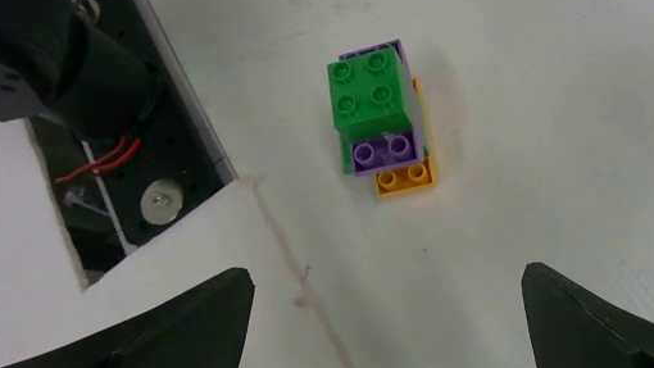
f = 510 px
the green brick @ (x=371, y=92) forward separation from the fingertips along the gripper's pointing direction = 0.093 meters.
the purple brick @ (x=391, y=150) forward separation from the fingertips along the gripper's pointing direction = 0.084 meters.
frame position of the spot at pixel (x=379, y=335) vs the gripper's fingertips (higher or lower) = Lower.
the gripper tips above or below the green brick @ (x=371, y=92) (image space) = Below.
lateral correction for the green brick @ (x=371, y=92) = 0.008 meters left.
